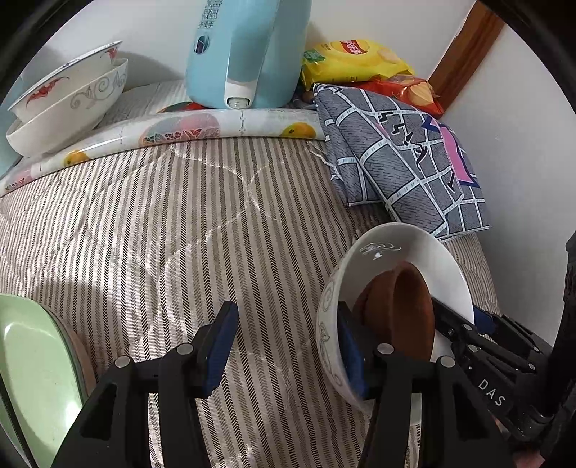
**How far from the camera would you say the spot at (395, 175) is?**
It's 6.1 in away.

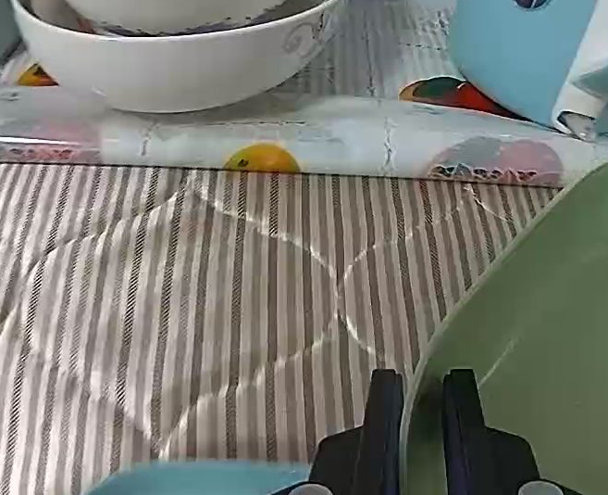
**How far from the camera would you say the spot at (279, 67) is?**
It's 10.4 in away.

